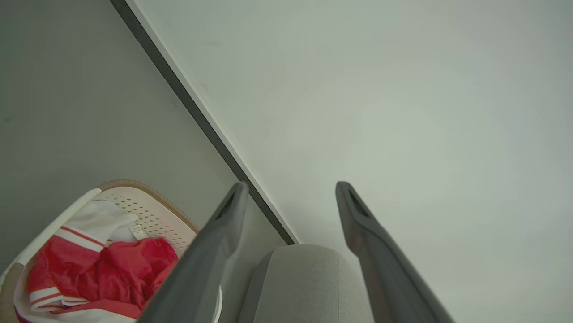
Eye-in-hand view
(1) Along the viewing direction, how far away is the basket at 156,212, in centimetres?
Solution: 40.4
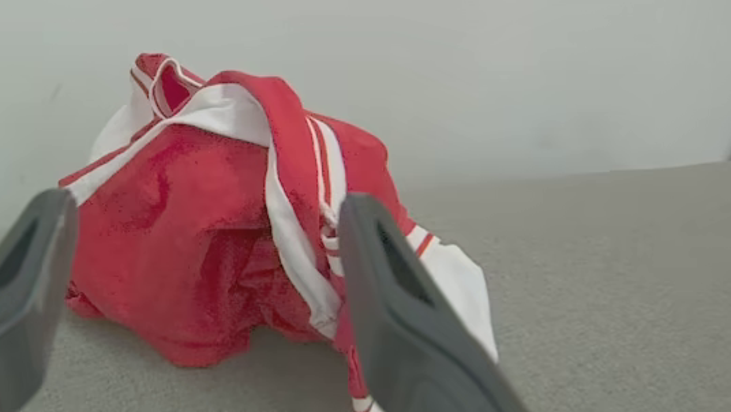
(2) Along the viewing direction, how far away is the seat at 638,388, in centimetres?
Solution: 34.1
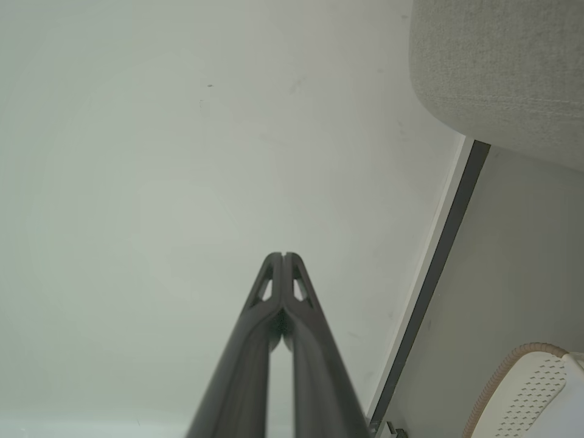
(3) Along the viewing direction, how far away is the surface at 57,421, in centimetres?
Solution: 88.2
